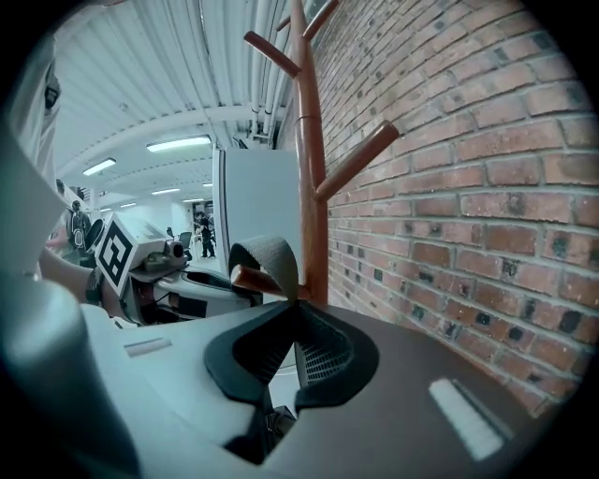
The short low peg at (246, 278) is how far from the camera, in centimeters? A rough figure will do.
12 centimeters
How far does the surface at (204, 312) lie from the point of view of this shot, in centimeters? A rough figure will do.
11 centimeters
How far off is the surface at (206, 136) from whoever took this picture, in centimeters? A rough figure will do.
182 centimeters
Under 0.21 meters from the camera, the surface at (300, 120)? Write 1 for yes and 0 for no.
1
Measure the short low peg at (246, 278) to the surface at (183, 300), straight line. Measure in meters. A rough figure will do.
0.07 meters
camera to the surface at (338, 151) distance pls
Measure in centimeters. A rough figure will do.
63 centimeters
